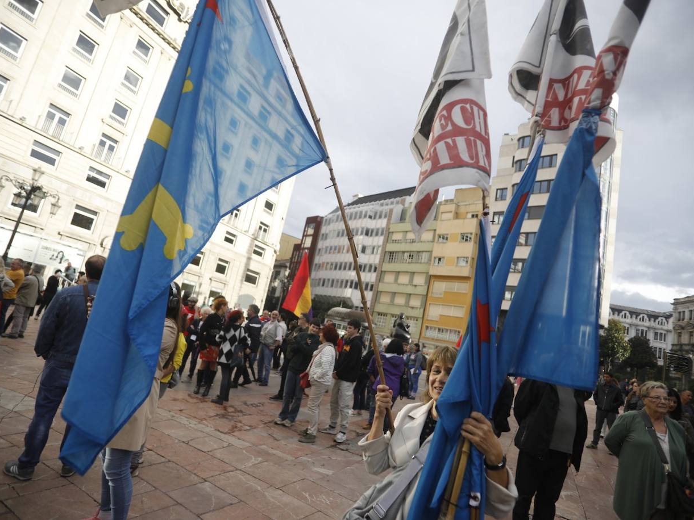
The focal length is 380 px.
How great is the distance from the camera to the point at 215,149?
8.69 feet

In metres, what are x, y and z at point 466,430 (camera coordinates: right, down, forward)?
(0.53, 0.75, 1.70)

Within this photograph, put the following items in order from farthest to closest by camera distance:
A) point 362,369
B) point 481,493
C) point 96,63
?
point 96,63
point 362,369
point 481,493

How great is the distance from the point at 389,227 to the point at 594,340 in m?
58.1

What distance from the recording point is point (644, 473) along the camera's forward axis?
3.37 meters

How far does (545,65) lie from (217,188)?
7.79 feet

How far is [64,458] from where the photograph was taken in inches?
74.8

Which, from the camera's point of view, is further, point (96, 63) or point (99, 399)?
point (96, 63)

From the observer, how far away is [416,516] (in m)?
1.66

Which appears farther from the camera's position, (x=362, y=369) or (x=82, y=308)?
(x=362, y=369)

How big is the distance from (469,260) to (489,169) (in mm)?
44389

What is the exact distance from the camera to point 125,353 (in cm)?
211

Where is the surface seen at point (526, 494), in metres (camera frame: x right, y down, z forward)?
(1.66, 2.17, 3.56)

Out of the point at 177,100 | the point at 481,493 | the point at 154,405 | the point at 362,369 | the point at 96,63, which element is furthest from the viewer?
the point at 96,63

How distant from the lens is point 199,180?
2.53m

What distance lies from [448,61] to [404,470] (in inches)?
98.6

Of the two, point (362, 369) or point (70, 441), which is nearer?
point (70, 441)

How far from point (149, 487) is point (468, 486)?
3.29 meters

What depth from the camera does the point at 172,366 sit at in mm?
3674

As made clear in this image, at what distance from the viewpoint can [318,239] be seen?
75.9 m

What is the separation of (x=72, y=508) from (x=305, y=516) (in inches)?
75.8

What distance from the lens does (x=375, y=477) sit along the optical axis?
521 centimetres

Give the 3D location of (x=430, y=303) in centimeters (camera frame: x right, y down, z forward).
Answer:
(1039, 542, 4782)
